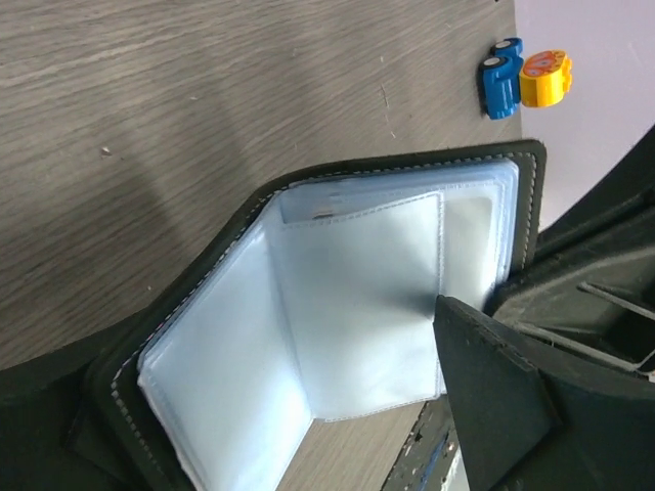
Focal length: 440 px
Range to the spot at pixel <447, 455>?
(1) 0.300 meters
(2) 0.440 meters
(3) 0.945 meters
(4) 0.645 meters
(2) 0.440 meters
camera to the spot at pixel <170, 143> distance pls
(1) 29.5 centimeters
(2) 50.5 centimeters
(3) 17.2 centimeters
(3) 17.2 centimeters
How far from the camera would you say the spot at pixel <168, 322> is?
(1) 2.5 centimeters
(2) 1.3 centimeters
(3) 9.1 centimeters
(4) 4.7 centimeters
(3) 9.1 centimeters
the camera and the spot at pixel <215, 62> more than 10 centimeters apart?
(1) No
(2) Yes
(2) Yes
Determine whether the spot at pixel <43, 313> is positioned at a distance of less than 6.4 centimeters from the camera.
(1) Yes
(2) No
(2) No
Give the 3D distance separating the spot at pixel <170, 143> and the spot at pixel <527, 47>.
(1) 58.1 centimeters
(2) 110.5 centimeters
(1) 58.1 centimeters
